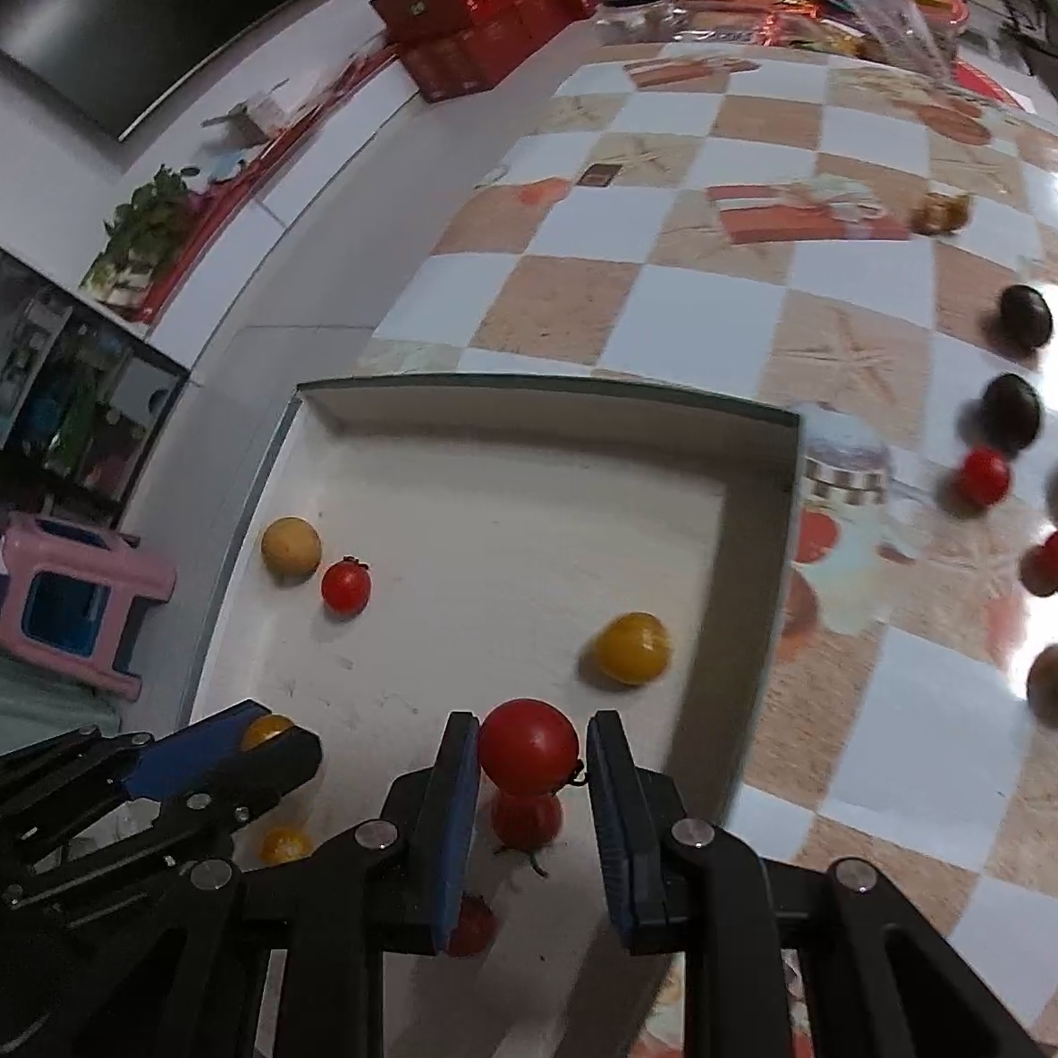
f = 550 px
If you had to point to where the red cherry tomato at 347,580 is, would you point left or right of centre? -> left
In a horizontally flipped, selfie-style version of this photo, is the red cherry tomato at 347,580 on the right or left? -> right
